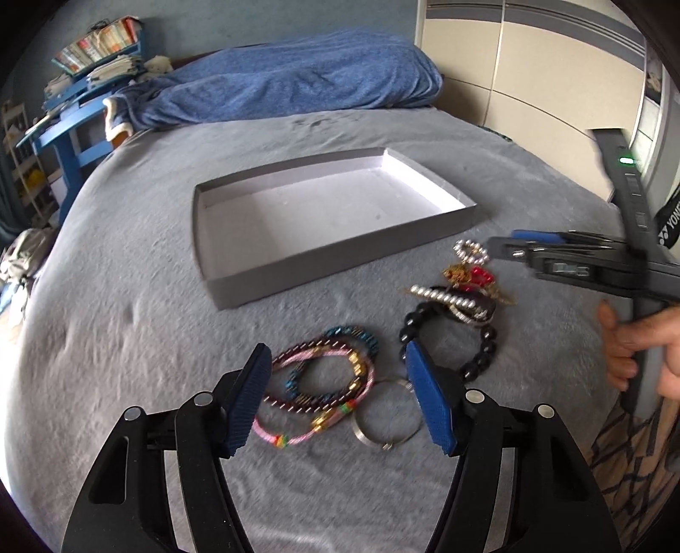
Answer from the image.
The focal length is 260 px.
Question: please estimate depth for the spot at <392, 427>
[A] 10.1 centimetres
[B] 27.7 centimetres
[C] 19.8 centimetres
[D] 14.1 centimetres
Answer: D

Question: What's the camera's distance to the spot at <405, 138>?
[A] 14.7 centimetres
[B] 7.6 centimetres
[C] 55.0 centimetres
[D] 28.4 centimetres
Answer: C

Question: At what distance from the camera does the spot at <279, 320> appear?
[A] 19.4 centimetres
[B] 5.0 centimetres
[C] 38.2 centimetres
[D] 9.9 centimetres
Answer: A

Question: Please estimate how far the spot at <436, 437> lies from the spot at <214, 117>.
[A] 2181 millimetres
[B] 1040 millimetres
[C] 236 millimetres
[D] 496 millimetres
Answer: B

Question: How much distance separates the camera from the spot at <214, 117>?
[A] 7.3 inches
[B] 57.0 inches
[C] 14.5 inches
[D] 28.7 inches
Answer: D

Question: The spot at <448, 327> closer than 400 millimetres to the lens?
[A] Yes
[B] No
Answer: A

